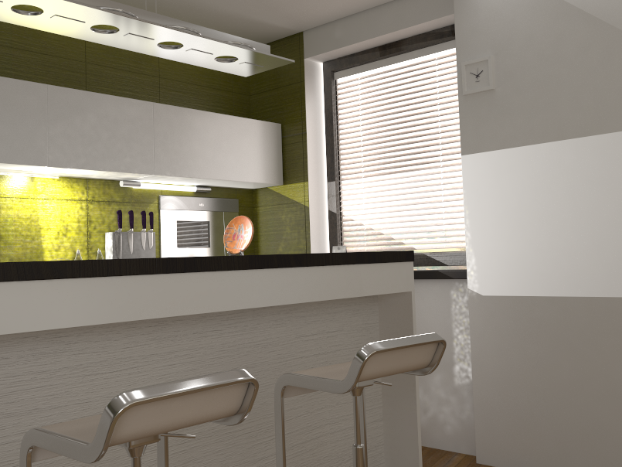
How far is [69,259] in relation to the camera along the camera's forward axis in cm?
396

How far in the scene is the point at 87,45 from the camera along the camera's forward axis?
4.10 meters

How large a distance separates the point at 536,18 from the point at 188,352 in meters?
2.37

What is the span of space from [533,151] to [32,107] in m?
2.55

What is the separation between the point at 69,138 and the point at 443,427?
2605 mm

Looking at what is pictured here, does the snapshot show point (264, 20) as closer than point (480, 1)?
No

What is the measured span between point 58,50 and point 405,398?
9.00ft

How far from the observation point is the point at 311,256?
278 centimetres

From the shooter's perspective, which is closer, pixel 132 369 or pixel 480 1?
pixel 132 369

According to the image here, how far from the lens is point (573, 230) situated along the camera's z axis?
3.29 m

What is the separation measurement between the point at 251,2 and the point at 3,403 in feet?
9.32

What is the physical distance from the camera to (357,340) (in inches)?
130

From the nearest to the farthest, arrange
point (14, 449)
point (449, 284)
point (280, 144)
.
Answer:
point (14, 449) < point (449, 284) < point (280, 144)

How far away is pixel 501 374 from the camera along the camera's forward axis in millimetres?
3556

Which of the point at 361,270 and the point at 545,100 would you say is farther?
the point at 545,100

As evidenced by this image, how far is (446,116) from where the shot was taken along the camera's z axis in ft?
44.0

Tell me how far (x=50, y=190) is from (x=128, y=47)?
1.46m

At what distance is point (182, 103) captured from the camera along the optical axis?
15.1 feet

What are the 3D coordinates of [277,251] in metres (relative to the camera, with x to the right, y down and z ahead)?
(-0.24, 0.13, 4.85)

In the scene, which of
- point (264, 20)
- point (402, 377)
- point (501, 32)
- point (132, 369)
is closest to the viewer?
point (132, 369)

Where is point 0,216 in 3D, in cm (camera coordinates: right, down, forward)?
(-166, -9, 368)

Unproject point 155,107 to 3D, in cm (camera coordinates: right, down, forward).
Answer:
(-92, -75, 404)

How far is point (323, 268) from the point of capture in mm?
2834
